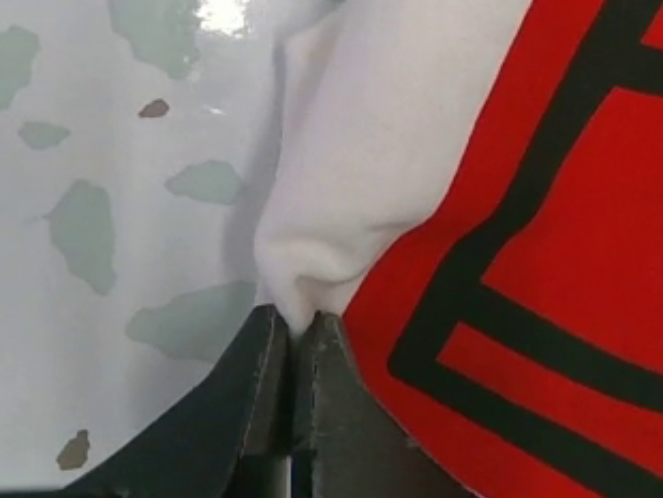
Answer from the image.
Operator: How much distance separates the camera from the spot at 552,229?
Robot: The spot at 552,229 sits about 141 mm away.
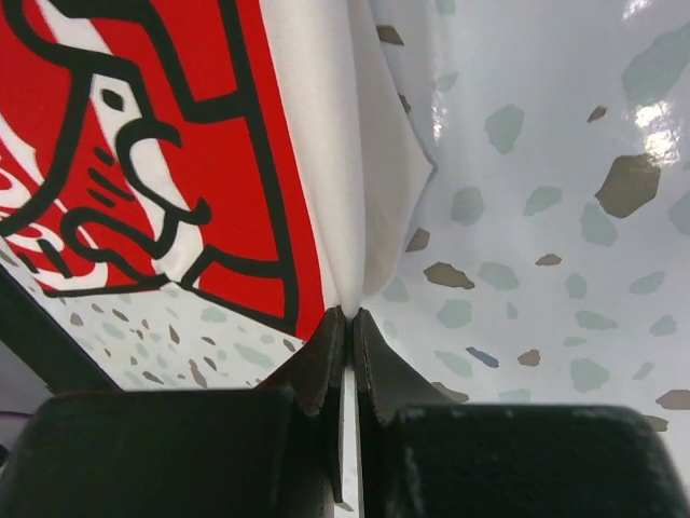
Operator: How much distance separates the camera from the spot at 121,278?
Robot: The spot at 121,278 sits about 271 mm away.
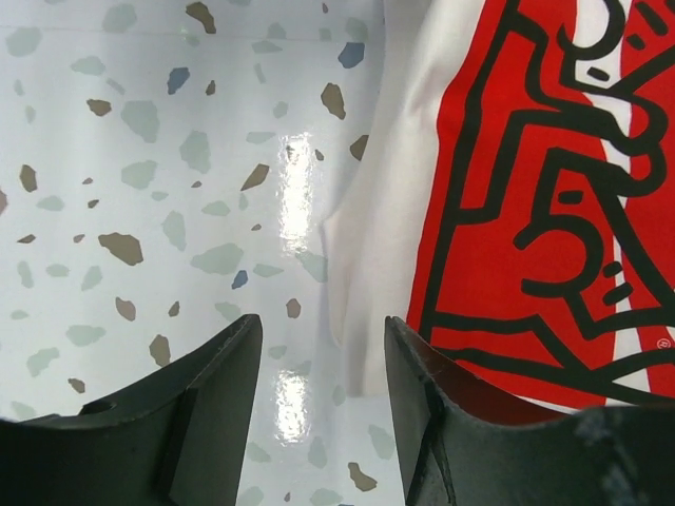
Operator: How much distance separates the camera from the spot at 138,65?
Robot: The spot at 138,65 sits about 211 mm away.
